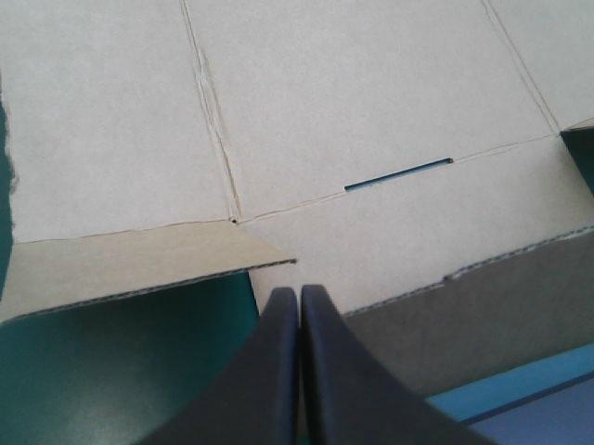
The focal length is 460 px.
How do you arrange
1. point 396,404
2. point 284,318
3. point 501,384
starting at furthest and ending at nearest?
point 501,384 → point 284,318 → point 396,404

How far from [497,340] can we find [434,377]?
0.03 m

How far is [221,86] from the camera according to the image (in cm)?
25.0

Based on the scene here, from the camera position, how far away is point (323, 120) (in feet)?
0.80

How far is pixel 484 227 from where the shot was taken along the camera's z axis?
0.22m

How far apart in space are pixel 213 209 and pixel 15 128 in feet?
0.38

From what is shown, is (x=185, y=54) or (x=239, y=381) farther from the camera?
(x=185, y=54)

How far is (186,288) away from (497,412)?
14.4 centimetres

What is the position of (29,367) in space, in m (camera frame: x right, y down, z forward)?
(-0.115, 0.074, 0.203)

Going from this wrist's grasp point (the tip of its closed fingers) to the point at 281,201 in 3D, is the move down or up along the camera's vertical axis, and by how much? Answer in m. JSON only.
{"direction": "up", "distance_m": 0.031}

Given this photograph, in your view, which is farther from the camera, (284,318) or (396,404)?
(284,318)

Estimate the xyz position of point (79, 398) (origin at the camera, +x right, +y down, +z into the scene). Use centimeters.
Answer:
(-9.1, 8.5, 19.9)

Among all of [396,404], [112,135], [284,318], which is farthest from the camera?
[112,135]

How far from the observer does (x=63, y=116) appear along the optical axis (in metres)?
0.24

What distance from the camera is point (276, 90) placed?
24.9 centimetres

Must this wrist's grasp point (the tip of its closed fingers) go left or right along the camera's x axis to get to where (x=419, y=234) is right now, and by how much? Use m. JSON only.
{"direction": "right", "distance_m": 0.059}

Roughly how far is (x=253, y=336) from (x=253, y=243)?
12.6cm

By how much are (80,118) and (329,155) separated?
0.13 metres

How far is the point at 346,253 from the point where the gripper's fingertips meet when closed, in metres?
0.10

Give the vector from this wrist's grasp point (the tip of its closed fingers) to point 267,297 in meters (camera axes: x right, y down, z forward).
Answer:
(-0.013, 0.014, 0.092)

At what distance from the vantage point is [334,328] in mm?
93

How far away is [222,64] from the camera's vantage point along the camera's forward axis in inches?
10.01

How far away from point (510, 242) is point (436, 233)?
0.113ft

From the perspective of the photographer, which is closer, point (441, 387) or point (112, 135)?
point (441, 387)

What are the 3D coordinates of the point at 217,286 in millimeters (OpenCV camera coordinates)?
(-35, 40, 214)

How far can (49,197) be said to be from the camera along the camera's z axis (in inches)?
9.01

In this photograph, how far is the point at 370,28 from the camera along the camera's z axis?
0.860 feet
